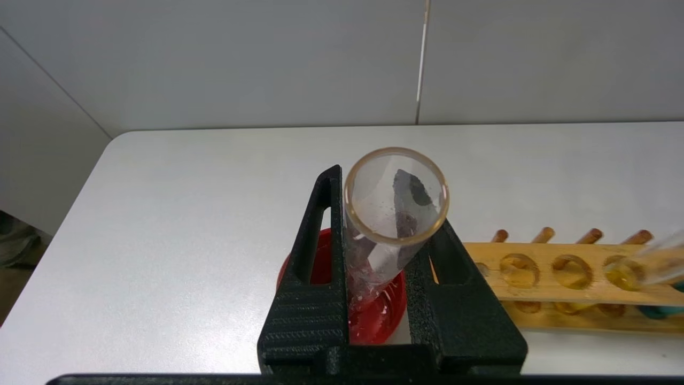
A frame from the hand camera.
Query: Length of the straight line joining pixel (489, 264) and pixel (351, 47)?
A. 48.8 cm B. 10.5 cm C. 22.6 cm
Result: C.
Query: What's the distance from my viewpoint to pixel (417, 30)?
A. 10.3 cm B. 14.7 cm C. 21.1 cm D. 30.3 cm
Result: D.
Query: how much further is pixel (370, 85) than pixel (537, 302) from the cam
A. 2.6 cm B. 8.9 cm C. 4.8 cm D. 16.6 cm
Result: B.
Query: Depth to pixel (351, 47), please.
A. 91.3 cm B. 54.3 cm C. 19.3 cm D. 32.4 cm
Result: D.
Query: What's the depth of pixel (489, 264) in this frame?
A. 13.1 cm B. 34.7 cm C. 21.3 cm D. 56.6 cm
Result: C.
